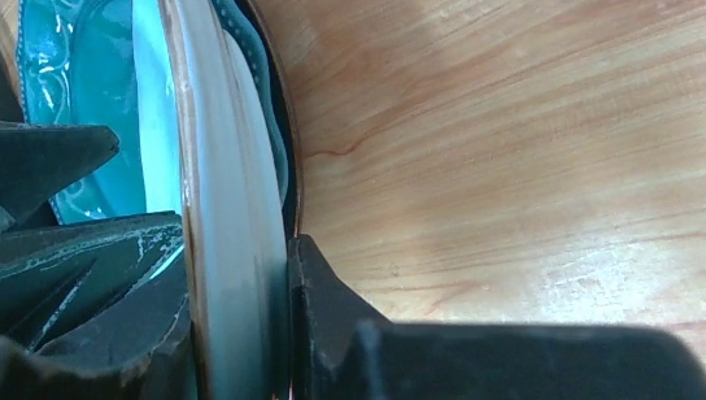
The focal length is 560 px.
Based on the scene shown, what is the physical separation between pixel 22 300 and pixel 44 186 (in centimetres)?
8.3

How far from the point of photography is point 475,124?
186 millimetres

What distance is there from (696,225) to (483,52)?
0.075 meters

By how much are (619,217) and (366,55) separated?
3.81 inches

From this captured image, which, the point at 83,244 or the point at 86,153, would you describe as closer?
the point at 83,244

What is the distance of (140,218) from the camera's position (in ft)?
0.600

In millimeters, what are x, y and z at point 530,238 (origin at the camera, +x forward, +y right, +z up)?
(187, 56, -12)

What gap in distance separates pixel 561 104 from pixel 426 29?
0.161 ft

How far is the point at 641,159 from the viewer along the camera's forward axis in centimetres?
16.2

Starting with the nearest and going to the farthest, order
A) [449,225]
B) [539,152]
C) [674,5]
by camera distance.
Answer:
[674,5], [539,152], [449,225]

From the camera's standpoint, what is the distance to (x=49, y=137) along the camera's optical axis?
0.710 feet

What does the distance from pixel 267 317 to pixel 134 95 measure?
0.661 ft

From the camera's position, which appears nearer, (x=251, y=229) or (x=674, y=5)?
(x=251, y=229)

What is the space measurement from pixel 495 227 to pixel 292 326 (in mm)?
102

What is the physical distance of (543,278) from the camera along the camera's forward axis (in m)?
0.188

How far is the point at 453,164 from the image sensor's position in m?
0.195

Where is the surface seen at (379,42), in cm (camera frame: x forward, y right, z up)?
(19.8, 0.9, 5.6)

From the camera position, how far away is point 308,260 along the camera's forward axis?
0.116 meters

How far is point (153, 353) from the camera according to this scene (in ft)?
0.231

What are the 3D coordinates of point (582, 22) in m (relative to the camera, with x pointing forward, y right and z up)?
(0.160, 0.063, 0.049)

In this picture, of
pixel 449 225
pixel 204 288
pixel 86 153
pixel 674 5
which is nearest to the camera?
pixel 204 288

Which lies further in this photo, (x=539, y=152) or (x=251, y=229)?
(x=539, y=152)

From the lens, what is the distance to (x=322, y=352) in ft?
0.226
